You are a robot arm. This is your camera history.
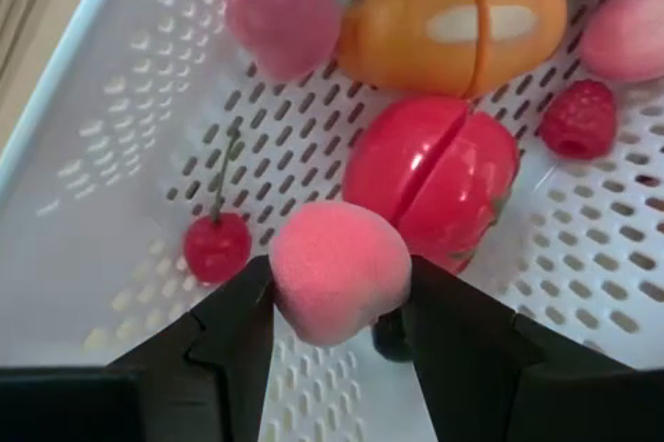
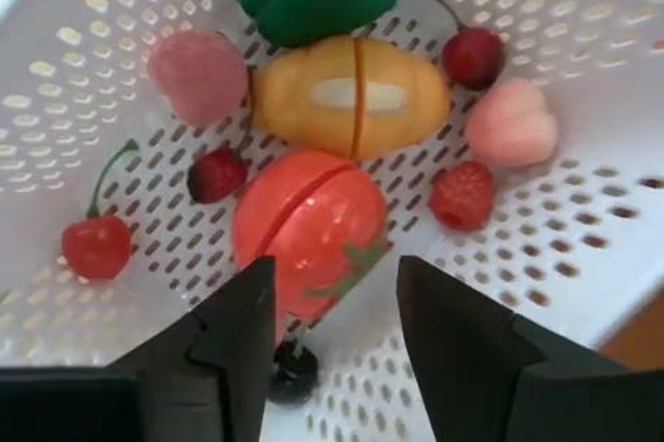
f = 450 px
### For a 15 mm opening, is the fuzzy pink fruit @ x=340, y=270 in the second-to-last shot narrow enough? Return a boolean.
False

